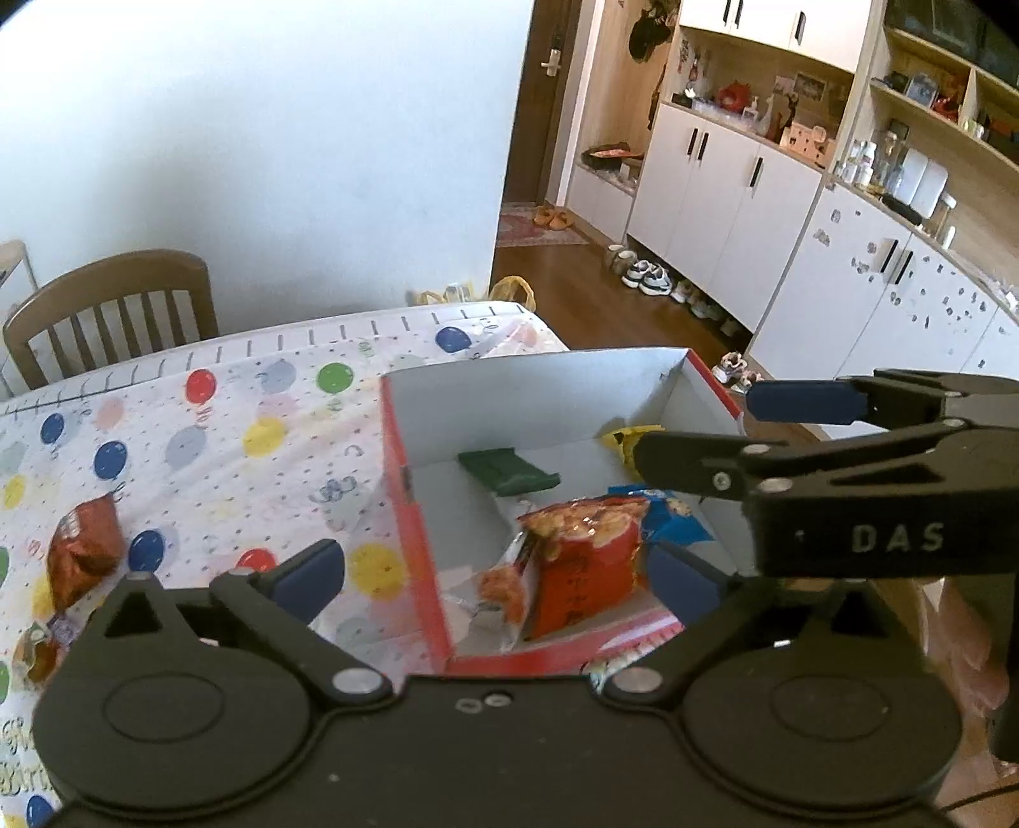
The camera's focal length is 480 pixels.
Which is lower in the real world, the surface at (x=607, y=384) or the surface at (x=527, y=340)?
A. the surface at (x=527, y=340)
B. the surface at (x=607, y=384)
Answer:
A
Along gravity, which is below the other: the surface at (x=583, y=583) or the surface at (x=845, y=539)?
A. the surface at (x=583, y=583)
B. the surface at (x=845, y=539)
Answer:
A
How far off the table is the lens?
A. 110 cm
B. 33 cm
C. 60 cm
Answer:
B
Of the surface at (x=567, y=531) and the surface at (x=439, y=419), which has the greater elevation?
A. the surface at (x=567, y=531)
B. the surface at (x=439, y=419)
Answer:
A
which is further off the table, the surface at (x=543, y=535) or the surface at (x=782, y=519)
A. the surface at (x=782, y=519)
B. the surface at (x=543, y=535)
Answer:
A
